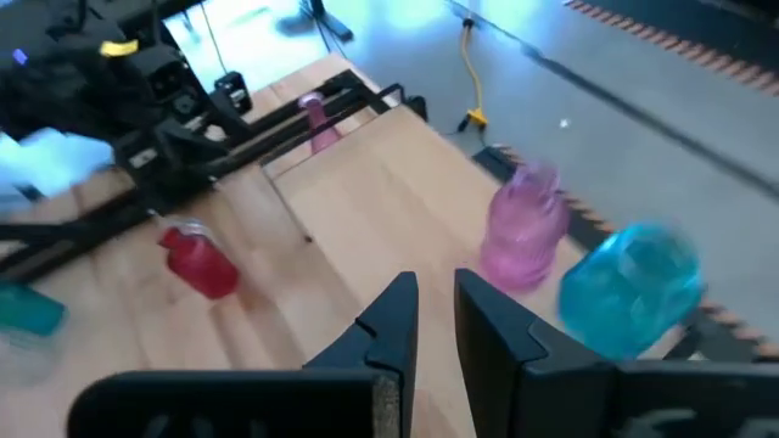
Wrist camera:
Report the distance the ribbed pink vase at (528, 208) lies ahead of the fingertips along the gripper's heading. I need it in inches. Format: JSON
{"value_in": 6.9}
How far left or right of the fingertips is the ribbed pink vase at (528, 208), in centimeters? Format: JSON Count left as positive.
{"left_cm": -8.4}
